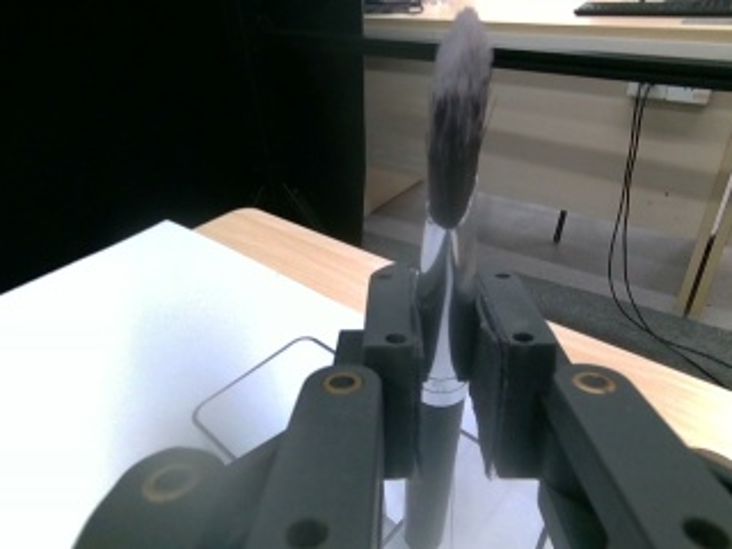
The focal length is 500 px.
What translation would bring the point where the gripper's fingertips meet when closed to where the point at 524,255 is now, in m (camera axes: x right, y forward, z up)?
(0.524, 1.542, 0.072)

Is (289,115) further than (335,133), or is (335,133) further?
(335,133)

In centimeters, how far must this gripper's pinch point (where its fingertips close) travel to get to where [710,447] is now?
28.6

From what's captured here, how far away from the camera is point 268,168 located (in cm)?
117.9

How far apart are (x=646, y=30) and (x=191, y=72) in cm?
95.9

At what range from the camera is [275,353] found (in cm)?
36.6

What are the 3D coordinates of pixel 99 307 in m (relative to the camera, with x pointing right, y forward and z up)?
(-0.225, 0.435, -0.028)

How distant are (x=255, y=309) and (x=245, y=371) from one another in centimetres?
7.0

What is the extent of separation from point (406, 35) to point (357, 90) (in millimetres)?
180

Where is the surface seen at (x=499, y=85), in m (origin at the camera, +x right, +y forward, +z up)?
(0.364, 1.326, 0.513)

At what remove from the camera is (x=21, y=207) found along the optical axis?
0.83 m

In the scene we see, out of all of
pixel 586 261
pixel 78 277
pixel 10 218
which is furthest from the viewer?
pixel 586 261

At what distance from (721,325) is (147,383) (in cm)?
147.5

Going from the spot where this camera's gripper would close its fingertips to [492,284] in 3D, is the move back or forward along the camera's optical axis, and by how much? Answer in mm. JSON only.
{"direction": "back", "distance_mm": 18}

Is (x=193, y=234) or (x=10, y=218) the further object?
(x=10, y=218)

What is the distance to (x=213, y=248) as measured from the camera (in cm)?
50.3

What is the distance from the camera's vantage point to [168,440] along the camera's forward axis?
1.018ft

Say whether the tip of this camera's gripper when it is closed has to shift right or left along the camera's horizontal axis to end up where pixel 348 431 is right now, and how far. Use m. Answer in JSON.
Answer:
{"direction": "left", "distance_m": 0.018}

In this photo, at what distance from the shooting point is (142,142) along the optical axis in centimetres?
94.9

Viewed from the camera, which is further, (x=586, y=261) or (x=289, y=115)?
(x=586, y=261)

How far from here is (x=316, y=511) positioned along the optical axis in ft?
0.16

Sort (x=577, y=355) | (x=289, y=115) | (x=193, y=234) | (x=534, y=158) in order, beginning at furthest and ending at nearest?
(x=534, y=158) > (x=289, y=115) > (x=193, y=234) > (x=577, y=355)

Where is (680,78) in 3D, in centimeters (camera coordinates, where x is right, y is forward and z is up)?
(49.5, 74.7, 30.9)

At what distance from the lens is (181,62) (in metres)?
0.96

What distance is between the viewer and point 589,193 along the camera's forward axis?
131.8cm

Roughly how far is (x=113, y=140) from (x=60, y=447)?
2.400ft

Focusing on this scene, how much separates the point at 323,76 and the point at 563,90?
1.980 feet
